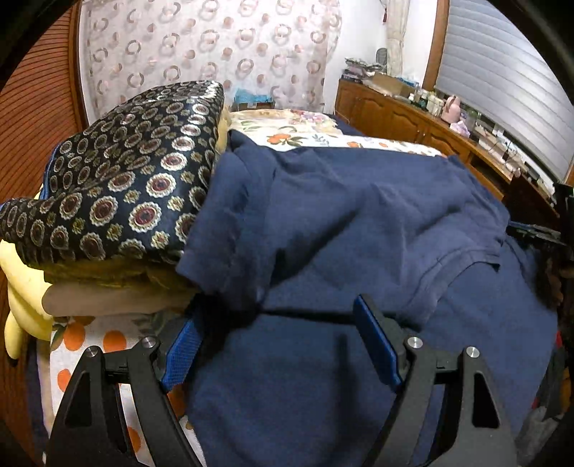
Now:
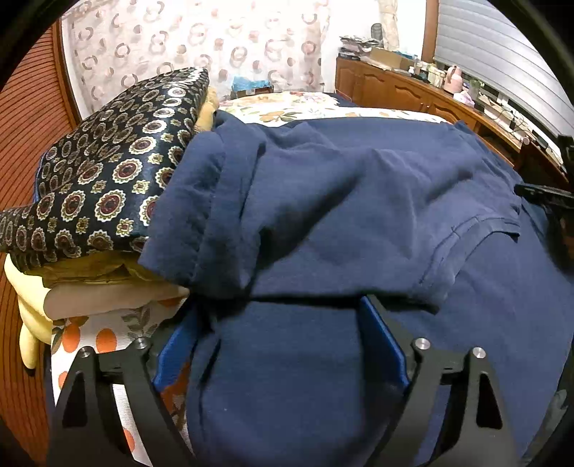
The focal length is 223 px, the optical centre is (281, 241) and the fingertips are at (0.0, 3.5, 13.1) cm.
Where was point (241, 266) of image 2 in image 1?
[258, 283]
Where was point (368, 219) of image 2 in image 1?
[365, 248]
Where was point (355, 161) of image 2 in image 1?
[356, 194]
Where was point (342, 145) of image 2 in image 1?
[344, 177]
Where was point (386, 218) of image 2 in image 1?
[381, 247]
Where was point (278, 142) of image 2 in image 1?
[286, 168]
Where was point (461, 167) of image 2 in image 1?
[451, 202]
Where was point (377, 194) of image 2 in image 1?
[374, 225]
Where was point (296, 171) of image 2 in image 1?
[305, 199]
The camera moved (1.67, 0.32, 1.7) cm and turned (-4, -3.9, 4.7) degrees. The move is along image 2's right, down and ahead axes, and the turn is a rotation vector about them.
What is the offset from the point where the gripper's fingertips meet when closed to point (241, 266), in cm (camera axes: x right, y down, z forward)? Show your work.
Match in image 1: (258, 283)
Lens distortion: small
With the camera's turn undone = (258, 283) rotated by (4, 3.9, -4.7) degrees = (276, 268)
Disparity in x = 276 - 241 = 35 px
Pixels from centre = 276 - 281 = -5 px
Depth = (focal length · move right - pixels from centre · move ahead) / disparity = (223 · 1.67 - (-5) · 1.7) / 35 = (372.41 - (-8.5)) / 35 = 380.91 / 35 = 10.9 cm
Right of the camera = (x - centre x) · depth / focal length = (241 - 281) · 10.9 / 223 = -2.0 cm
Down from the camera = (y - centre y) · depth / focal length = (266 - 241) · 10.9 / 223 = 1.2 cm
From the fingertips = (right, down, depth) - fingertips = (-2.0, 1.2, 10.9) - (0.0, 3.5, 13.1) = (-2.0, -2.3, -2.2) cm
Between the fingers? no
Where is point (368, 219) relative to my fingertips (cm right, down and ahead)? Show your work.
Match in image 1: (365, 248)
Lens distortion: small
With the camera's turn undone = (365, 248) rotated by (4, 3.9, -4.7) degrees = (383, 225)
Disparity in x = 383 - 368 = 15 px
Pixels from centre = 383 - 281 = 102 px
Depth = (focal length · move right - pixels from centre · move ahead) / disparity = (223 · 1.67 - 102 · 1.7) / 15 = (372.41 - 173.4) / 15 = 199.01 / 15 = 13.3 cm
Right of the camera ≈ 5.5 cm
Down from the camera ≈ -1.4 cm
From the fingertips = (right, down, depth) - fingertips = (5.5, -1.4, 13.3) - (0.0, 3.5, 13.1) = (5.5, -4.9, 0.2) cm
Between the fingers? no
